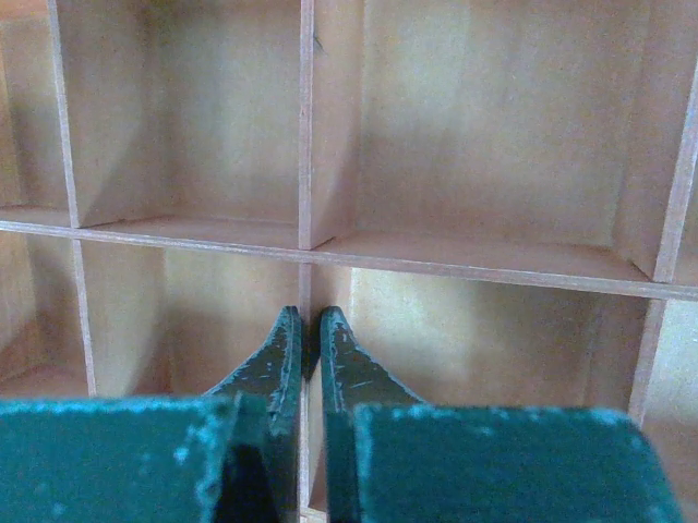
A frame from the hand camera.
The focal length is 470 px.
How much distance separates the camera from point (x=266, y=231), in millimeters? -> Maybe 157 millimeters.
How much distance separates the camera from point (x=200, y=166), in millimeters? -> Maybe 180 millimeters.
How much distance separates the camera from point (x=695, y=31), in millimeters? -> Maybe 105 millimeters.
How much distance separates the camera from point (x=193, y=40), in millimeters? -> Maybe 171 millimeters.
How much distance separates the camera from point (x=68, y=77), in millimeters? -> Maybe 139 millimeters.
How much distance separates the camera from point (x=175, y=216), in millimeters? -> Maybe 182 millimeters.
